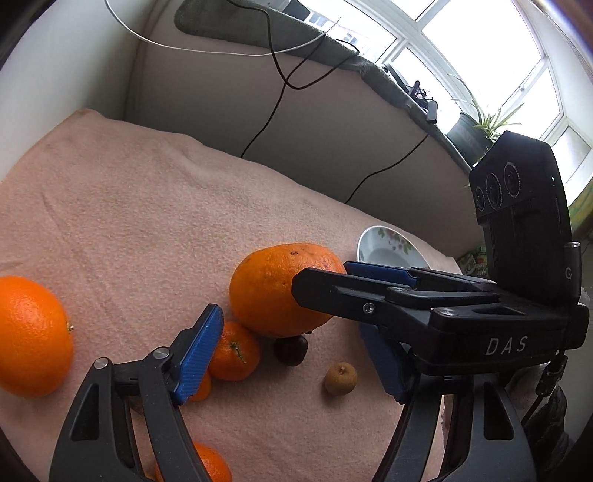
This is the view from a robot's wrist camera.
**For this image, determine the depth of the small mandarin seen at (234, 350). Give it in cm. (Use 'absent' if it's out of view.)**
Roughly 11.4 centimetres from the viewpoint.

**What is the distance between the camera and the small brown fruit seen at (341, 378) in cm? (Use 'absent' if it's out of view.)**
Estimated at 14.5 centimetres.

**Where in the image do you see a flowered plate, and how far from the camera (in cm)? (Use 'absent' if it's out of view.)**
(389, 248), 28.1 centimetres

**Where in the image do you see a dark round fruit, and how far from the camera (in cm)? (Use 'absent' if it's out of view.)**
(291, 349), 14.2 centimetres

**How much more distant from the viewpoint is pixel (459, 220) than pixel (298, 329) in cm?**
Depth difference is 46.4 centimetres.

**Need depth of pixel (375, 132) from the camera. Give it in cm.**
The camera is 36.6 centimetres from pixel (375, 132).

